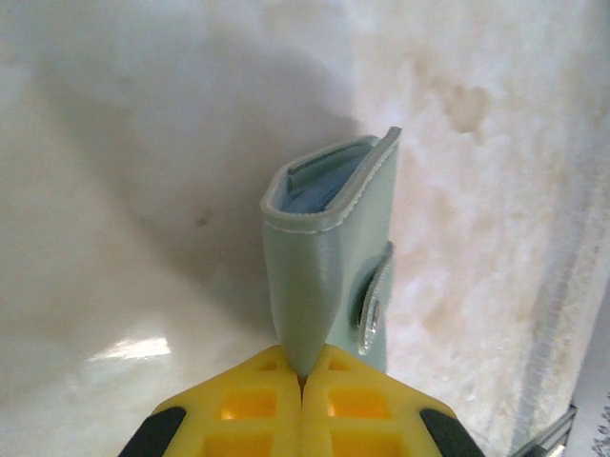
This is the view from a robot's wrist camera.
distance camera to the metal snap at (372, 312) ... 4.9in
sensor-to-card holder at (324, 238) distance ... 2.8in
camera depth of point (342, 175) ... 4.7in
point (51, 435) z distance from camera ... 3.6in
